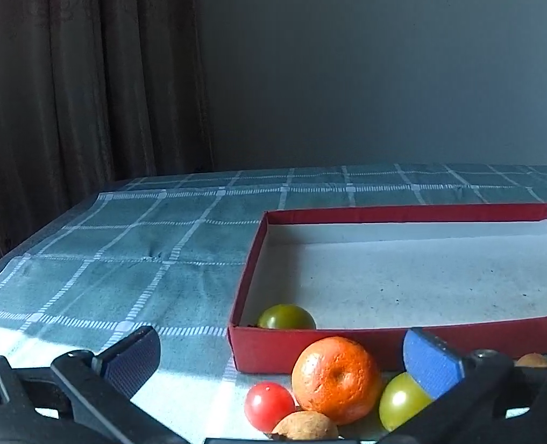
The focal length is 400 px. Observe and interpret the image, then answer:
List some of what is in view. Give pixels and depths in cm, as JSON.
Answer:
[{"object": "red cherry tomato", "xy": [269, 405], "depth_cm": 17.8}, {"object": "checked tablecloth", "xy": [132, 256], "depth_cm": 39.2}, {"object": "yellow-green fruit", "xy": [400, 399], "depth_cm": 16.4}, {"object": "brown nut-like fruit", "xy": [305, 425], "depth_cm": 15.9}]

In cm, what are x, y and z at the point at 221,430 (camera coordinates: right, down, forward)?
(-2.8, 10.7, 18.5)

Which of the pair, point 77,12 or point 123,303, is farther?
point 77,12

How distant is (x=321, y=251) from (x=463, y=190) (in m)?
0.281

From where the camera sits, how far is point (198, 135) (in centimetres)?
137.2

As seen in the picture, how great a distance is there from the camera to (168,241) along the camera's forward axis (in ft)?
1.380

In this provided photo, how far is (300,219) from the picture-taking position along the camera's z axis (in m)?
0.389

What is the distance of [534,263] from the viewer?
31.1 centimetres

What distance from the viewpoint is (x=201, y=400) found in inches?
8.14

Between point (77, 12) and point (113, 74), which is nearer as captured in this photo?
point (77, 12)

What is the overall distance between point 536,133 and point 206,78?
1.115 meters

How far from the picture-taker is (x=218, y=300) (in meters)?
0.308

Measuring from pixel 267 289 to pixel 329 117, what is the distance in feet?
3.439

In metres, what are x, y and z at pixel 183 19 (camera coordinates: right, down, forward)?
(-0.311, -0.697, 1.226)

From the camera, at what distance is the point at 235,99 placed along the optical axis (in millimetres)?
1339

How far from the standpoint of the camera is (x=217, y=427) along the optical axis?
0.616ft

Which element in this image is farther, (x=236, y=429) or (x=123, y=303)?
(x=123, y=303)

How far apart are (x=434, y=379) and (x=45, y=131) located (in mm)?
908
